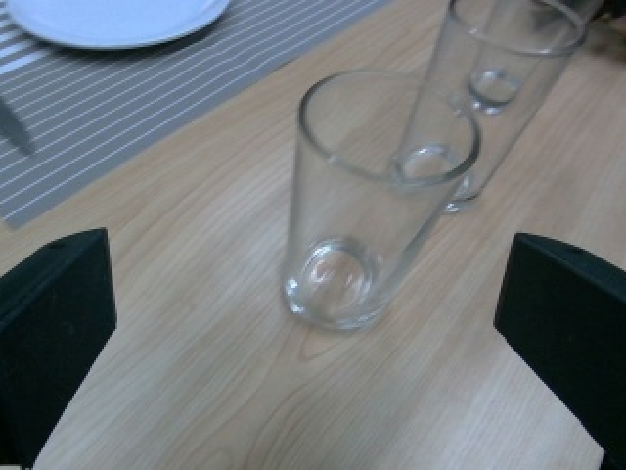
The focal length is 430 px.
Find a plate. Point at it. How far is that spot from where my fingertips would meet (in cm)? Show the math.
Where the fingertips would meet: pixel (302, 263), depth ≈ 11.4 cm
Plate: pixel (106, 24), depth ≈ 38.2 cm
Forward = object depth − fingertip depth = 38.2 − 11.4 = 26.8 cm
Right of the fingertips ≈ -15.4 cm
Down from the fingertips ≈ -19.8 cm
Total distance = √(forward² + right² + down²) = √(26.8² + (-15.4)² + (-19.8)²) = 36.7 cm
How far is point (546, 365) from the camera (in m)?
0.08
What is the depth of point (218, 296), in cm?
22.8
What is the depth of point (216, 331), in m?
0.22
